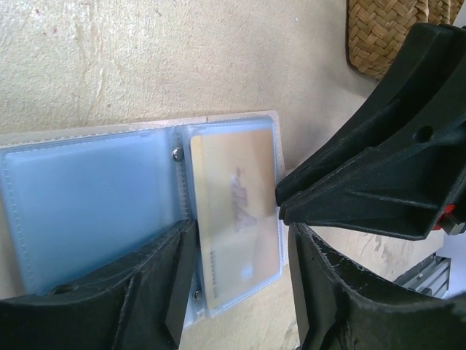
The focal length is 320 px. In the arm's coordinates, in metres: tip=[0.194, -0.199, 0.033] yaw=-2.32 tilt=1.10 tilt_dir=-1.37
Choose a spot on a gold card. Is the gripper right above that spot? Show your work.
Gold card: at (233, 157)
Spot straight below the gripper: (221, 224)
Offset right in the image ≈ 0.005 m
Offset up in the image ≈ 0.034 m
Image right, in the arm's axes = (cos(yaw), sin(yaw)) = (cos(-2.32), sin(-2.32)) = (-0.681, -0.732)
Image up, in the arm's axes = (-sin(yaw), cos(yaw)) = (0.732, -0.681)
Move = offset right × image right + offset up × image up = 0.005 × (-0.681, -0.732) + 0.034 × (0.732, -0.681) = (0.021, -0.027) m
Goal = tip + move = (0.194, -0.199) + (0.021, -0.027) = (0.215, -0.226) m
Length of the move = √(0.021² + (-0.027)²) = 0.034 m
Lined up (within 0.02 m)? 0.034 ≥ 0.02, so no
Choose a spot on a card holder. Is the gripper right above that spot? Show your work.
Card holder: at (97, 191)
Spot straight below the gripper: (221, 224)
Offset right in the image ≈ -0.059 m
Offset up in the image ≈ 0.019 m
Image right, in the arm's axes = (cos(yaw), sin(yaw)) = (cos(-2.32), sin(-2.32)) = (-0.681, -0.732)
Image up, in the arm's axes = (-sin(yaw), cos(yaw)) = (0.732, -0.681)
Move = offset right × image right + offset up × image up = -0.059 × (-0.681, -0.732) + 0.019 × (0.732, -0.681) = (0.054, 0.030) m
Goal = tip + move = (0.194, -0.199) + (0.054, 0.030) = (0.248, -0.169) m
Length of the move = √(0.054² + 0.030²) = 0.062 m
Lined up (within 0.02 m)? 0.062 ≥ 0.02, so no
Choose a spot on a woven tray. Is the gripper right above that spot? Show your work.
Woven tray: at (381, 20)
Spot straight below the gripper: (221, 224)
Offset right in the image ≈ 0.144 m
Offset up in the image ≈ 0.146 m
Image right, in the arm's axes = (cos(yaw), sin(yaw)) = (cos(-2.32), sin(-2.32)) = (-0.681, -0.732)
Image up, in the arm's axes = (-sin(yaw), cos(yaw)) = (0.732, -0.681)
Move = offset right × image right + offset up × image up = 0.144 × (-0.681, -0.732) + 0.146 × (0.732, -0.681) = (0.009, -0.205) m
Goal = tip + move = (0.194, -0.199) + (0.009, -0.205) = (0.203, -0.404) m
Length of the move = √(0.009² + (-0.205)²) = 0.205 m
Lined up (within 0.02 m)? 0.205 ≥ 0.02, so no
